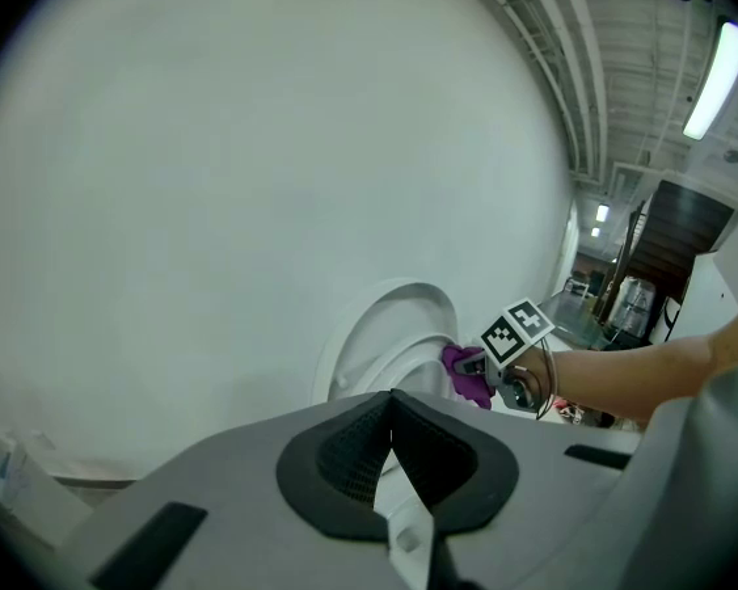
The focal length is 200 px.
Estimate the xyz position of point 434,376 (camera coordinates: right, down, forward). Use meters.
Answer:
(0.177, 0.227, 0.504)

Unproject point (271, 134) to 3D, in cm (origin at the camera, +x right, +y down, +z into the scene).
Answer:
(-24.2, -38.4, 37.8)

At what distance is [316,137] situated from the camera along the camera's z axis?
43.0cm

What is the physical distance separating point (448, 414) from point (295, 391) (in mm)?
766

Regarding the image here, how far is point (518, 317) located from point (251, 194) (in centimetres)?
59.3

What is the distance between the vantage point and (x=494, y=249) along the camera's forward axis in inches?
43.90

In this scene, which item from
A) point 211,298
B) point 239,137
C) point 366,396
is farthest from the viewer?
point 211,298

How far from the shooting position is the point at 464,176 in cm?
74.6

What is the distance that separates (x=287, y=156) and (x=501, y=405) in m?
1.244

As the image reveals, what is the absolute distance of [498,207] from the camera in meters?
0.981

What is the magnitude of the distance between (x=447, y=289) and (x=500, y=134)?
93.2cm

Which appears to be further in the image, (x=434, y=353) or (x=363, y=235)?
(x=363, y=235)

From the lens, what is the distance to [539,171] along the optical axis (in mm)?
1159

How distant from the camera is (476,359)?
311mm

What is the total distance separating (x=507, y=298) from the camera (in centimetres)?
154.8

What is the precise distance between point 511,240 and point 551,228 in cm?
136.2

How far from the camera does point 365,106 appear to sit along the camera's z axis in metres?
0.447

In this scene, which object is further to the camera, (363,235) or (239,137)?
(363,235)

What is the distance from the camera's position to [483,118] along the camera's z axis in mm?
665

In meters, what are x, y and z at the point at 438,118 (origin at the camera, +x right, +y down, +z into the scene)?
(0.249, -0.667, 0.568)

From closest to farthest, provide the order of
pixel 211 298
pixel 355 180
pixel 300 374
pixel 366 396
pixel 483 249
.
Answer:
pixel 366 396 → pixel 211 298 → pixel 355 180 → pixel 300 374 → pixel 483 249

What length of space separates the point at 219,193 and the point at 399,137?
1.795 ft
